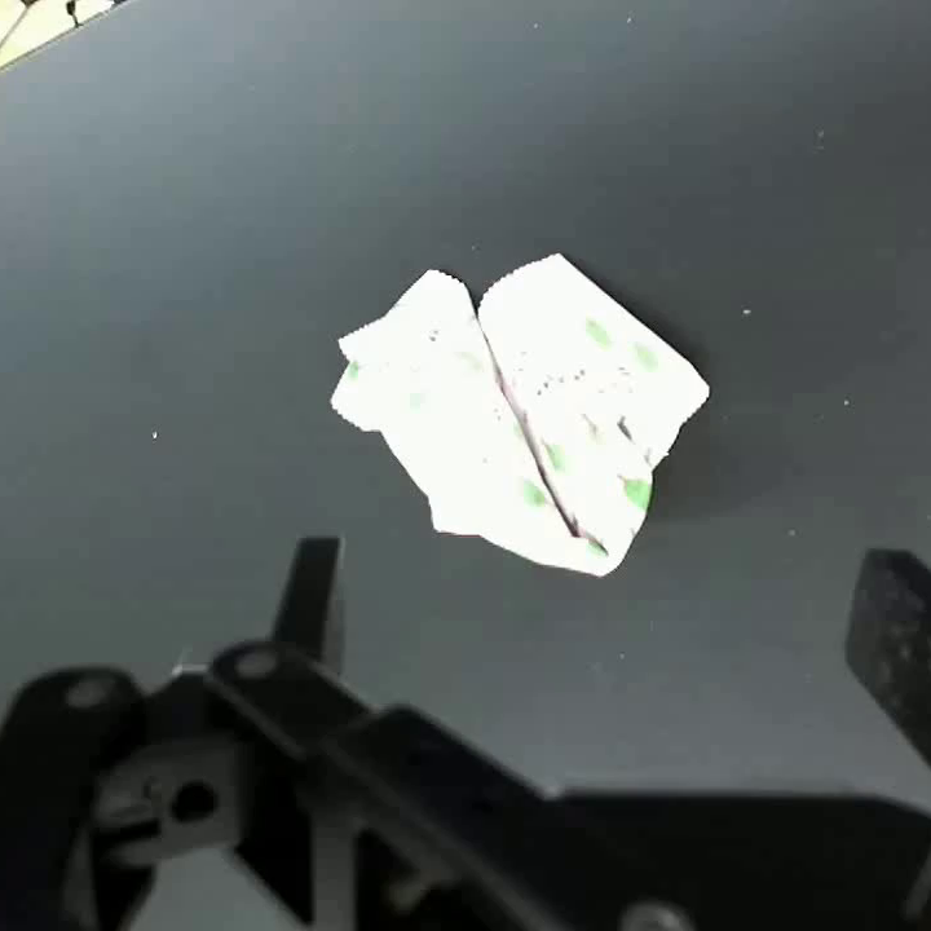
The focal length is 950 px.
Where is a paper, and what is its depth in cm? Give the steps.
Position in the image: (526, 398)
Endpoints: (394, 306), (645, 514)
Span in the image = √((645 - 394)² + (514 - 306)²) = 326 px
Real span ≈ 14.8 cm
Depth = focal length × real span / span in the image = 950 × 14.8 / 326 = 43.1 cm
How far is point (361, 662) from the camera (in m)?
0.584
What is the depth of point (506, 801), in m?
0.086
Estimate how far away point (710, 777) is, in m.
0.554
